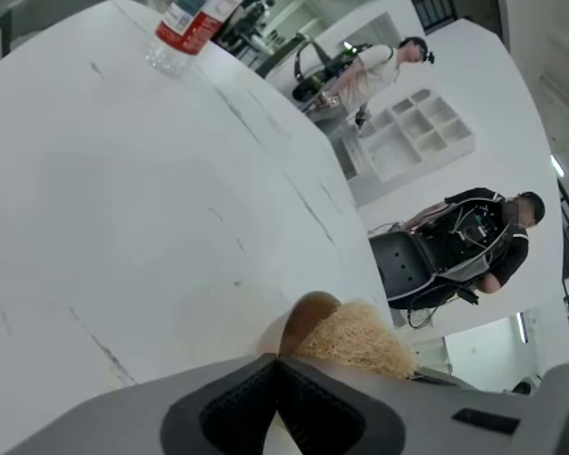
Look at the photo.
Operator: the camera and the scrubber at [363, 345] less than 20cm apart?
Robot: yes
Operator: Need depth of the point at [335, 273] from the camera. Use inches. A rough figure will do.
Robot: 12in
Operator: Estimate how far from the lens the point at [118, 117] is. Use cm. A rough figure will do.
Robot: 13cm
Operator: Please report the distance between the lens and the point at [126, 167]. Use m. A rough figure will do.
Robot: 0.12m
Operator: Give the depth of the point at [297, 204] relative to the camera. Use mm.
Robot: 294mm
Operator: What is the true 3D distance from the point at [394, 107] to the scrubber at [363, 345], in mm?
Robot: 3037mm
